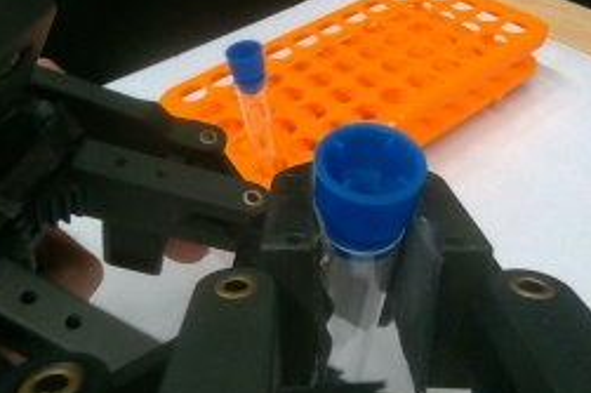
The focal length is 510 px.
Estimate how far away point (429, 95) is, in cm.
30.3
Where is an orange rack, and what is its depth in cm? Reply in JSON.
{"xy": [406, 60], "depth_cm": 33.0}
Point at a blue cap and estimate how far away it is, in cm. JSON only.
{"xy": [370, 168], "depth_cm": 9.3}
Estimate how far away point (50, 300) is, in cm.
10.8
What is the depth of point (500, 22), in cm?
35.2
